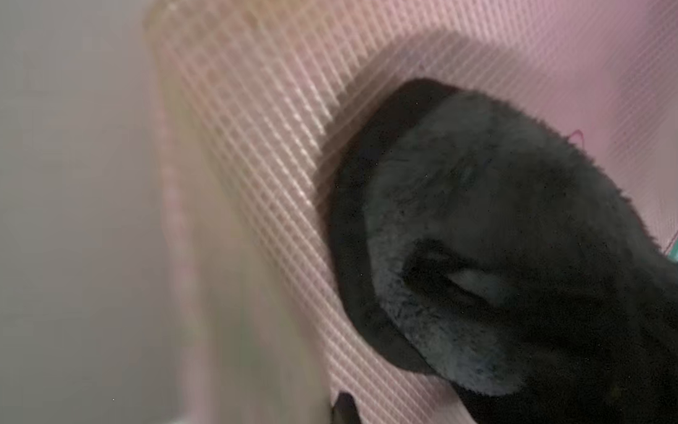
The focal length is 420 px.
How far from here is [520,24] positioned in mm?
98

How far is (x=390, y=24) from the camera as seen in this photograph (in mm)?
78

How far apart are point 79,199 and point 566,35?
12.0cm

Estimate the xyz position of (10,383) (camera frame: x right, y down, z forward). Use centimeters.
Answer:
(-5.5, 2.7, 7.1)

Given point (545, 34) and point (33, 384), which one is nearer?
point (33, 384)

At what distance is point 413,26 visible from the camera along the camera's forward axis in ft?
0.265

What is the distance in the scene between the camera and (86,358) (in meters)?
0.077

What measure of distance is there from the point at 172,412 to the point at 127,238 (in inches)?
1.64

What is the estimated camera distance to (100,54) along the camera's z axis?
59mm

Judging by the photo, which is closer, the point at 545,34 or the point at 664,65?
the point at 545,34

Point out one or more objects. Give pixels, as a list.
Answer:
- cloth (486, 231)

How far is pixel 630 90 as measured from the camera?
0.145m

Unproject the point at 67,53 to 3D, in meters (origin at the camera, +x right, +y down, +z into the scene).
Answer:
(-0.039, -0.021, 0.057)

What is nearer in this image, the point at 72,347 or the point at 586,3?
the point at 72,347

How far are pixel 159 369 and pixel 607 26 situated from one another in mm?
146

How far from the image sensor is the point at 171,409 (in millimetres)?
93

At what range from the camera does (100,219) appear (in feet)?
0.225
